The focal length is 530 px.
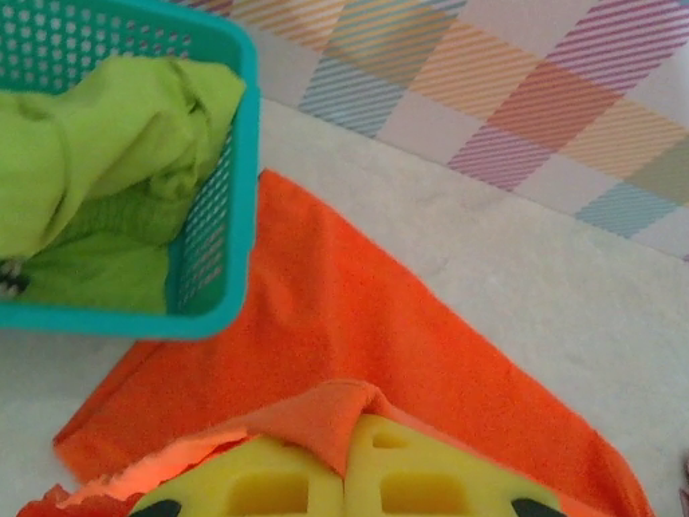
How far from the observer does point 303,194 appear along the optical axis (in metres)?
0.478

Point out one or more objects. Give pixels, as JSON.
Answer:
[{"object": "teal mesh basket", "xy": [208, 271]}]

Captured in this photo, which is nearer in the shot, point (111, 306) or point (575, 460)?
point (111, 306)

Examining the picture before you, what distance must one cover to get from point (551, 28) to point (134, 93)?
0.330m

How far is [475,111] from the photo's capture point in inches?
20.16

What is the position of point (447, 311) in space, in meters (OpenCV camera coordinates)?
(0.096, 0.049, 0.495)

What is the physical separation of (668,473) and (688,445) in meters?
0.048

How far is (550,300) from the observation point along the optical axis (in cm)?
56.1

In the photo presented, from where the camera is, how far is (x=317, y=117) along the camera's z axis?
0.546 meters

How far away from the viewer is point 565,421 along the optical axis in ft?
1.594

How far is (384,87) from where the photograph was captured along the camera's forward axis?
50.2 cm

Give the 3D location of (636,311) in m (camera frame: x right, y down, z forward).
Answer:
(0.335, 0.061, 0.604)

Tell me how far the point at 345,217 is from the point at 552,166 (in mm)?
238

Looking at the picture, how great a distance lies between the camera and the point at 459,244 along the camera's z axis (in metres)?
0.547

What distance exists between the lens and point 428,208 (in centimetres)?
55.1

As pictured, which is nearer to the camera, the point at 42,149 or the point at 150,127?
the point at 42,149

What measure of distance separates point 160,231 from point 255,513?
0.350 metres

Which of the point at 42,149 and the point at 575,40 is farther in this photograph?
the point at 575,40
